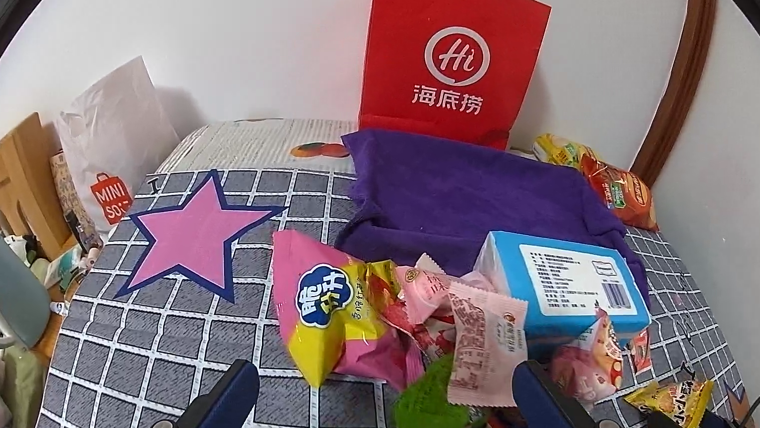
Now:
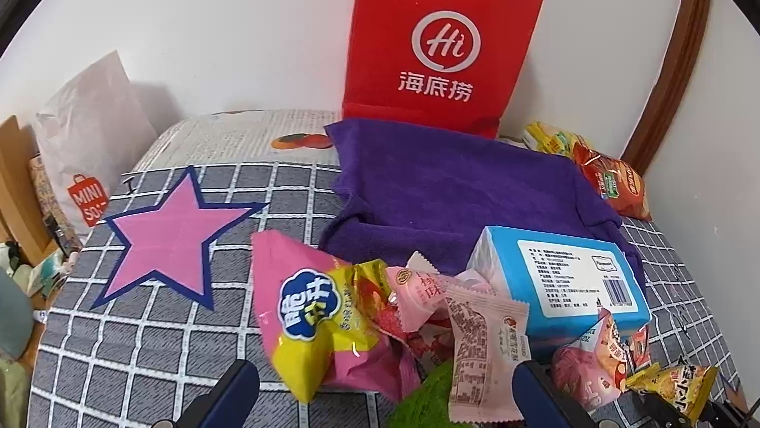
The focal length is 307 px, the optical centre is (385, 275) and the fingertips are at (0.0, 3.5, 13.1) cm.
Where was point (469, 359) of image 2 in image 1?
[468, 348]
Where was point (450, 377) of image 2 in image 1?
[450, 364]
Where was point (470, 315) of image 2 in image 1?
[470, 309]
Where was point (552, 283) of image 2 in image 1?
[551, 284]
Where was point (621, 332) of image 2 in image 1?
[619, 334]
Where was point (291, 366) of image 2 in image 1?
[306, 352]
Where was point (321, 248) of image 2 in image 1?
[336, 248]
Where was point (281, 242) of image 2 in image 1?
[299, 241]
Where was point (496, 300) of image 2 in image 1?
[496, 298]
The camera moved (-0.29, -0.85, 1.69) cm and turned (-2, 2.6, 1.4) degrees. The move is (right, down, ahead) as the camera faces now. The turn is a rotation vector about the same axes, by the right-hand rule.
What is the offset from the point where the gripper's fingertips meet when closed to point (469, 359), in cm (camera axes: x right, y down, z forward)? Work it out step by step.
In image 1: (468, 348)
Lens distortion: small
Corrected for the turn = (468, 348) rotated by (2, -2.6, -1.4) degrees = (454, 334)
Shift in y = 334 − 359 = -25 px
Pixels from centre = 334 − 275 = 59 px
Depth = (focal length × move down − pixels from centre × move ahead) / shift = (307 × (-0.85) − 59 × 1.69) / (-25) = (-260.95 − 99.71) / (-25) = -360.66 / (-25) = 14.4 cm
Right of the camera ≈ 4.2 cm
Down from the camera ≈ 4.2 cm
Offset = (right, down, depth) − fingertips = (4.2, 4.2, 14.4) − (0.0, 3.5, 13.1) = (4.2, 0.7, 1.3) cm
Between the fingers? maybe
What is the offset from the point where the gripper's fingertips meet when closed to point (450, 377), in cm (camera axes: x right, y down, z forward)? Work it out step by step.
In image 1: (450, 364)
Lens distortion: small
Corrected for the turn = (450, 364) rotated by (2, -2.6, -1.4) degrees = (437, 350)
Shift in y = 350 − 377 = -27 px
Pixels from centre = 350 − 275 = 75 px
Depth = (focal length × move down − pixels from centre × move ahead) / shift = (307 × (-0.85) − 75 × 1.69) / (-27) = (-260.95 − 126.75) / (-27) = -387.7 / (-27) = 14.4 cm
Right of the camera ≈ 3.2 cm
Down from the camera ≈ 5.1 cm
Offset = (right, down, depth) − fingertips = (3.2, 5.1, 14.4) − (0.0, 3.5, 13.1) = (3.2, 1.6, 1.3) cm
Between the fingers? no
